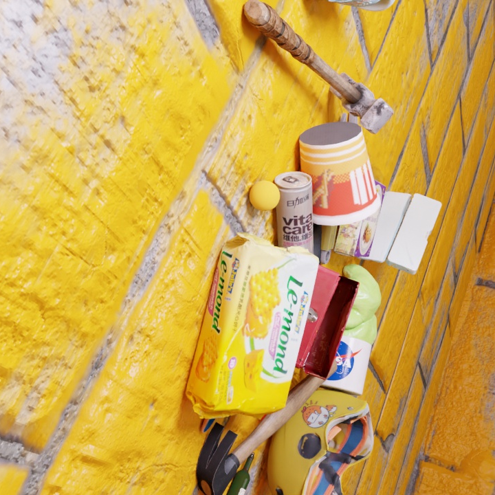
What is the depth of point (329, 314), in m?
0.919
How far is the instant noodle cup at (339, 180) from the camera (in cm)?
95.9
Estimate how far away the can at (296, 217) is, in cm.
92.4
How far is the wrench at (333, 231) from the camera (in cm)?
110.6
